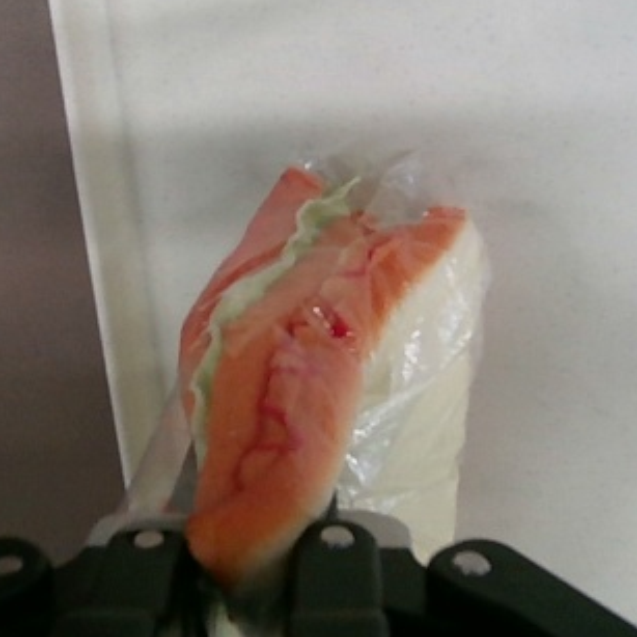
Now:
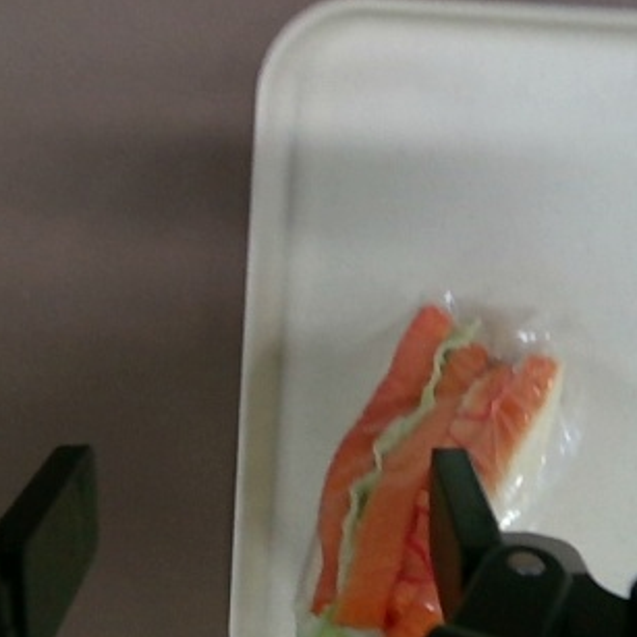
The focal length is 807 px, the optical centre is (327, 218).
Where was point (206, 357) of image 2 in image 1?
[59, 279]
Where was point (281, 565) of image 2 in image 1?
hidden
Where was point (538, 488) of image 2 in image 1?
[482, 368]
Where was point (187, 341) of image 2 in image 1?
[34, 263]
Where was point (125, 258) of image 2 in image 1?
out of view
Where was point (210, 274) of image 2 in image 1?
[43, 174]
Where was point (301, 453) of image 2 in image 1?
hidden
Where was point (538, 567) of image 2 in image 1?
on the gripper
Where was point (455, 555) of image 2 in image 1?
on the gripper
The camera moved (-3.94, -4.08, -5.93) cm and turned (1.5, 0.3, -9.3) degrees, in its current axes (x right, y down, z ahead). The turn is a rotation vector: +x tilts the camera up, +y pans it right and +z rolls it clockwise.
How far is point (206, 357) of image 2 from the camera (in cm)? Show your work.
In image 1: (59, 279)
Lens distortion: small
With the camera's turn undone = (59, 279) rotated by (-1.5, -0.3, 9.3) degrees = (46, 256)
Disparity in x = 46 − 206 = -160 px
Pixels from centre = 46 − 327 = -281 px
Depth = (focal length × move right − pixels from centre × move ahead) / disparity = (807 × (-3.94) − (-281) × (-5.93)) / (-160) = (-3179.58 − 1666.33) / (-160) = -4845.91 / (-160) = 30.3 cm
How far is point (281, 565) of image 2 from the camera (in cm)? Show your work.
In image 1: hidden, so can't triangulate
Estimated depth ≈ 30.4 cm
